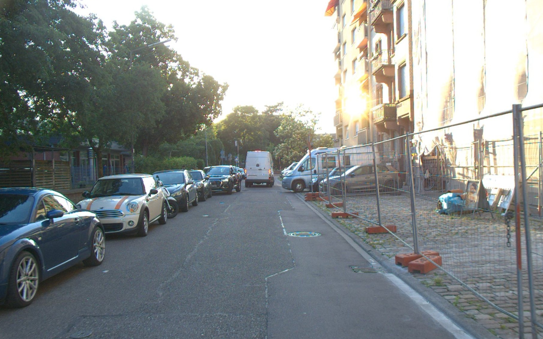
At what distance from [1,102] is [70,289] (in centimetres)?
987

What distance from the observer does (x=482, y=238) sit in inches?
378

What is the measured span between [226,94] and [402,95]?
14663mm

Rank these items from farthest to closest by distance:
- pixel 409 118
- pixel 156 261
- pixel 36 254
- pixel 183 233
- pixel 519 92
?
pixel 409 118
pixel 519 92
pixel 183 233
pixel 156 261
pixel 36 254

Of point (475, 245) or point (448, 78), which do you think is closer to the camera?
point (475, 245)

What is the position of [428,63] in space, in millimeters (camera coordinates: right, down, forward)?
(6864, -4448, 21162)

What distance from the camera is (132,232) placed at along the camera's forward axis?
11.2 metres

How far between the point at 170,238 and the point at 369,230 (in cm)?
446

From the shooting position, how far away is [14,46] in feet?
37.2

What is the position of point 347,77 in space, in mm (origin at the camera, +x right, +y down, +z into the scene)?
(7652, -8863, 48835)

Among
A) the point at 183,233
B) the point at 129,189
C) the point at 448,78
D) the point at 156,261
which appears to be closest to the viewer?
the point at 156,261

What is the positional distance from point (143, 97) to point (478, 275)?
22943 mm

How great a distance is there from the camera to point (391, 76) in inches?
1244

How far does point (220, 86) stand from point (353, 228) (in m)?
27.6

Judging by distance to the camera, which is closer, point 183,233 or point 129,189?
point 183,233

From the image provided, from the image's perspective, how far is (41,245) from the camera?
19.9ft

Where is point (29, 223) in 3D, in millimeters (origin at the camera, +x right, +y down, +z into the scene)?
(-3047, 648, 6177)

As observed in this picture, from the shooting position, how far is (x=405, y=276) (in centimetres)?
685

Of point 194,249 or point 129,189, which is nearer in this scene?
point 194,249

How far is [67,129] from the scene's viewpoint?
23133 millimetres

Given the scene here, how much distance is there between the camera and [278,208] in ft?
60.5

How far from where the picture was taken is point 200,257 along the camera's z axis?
8.54m

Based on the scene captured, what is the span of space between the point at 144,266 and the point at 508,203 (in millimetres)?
9876
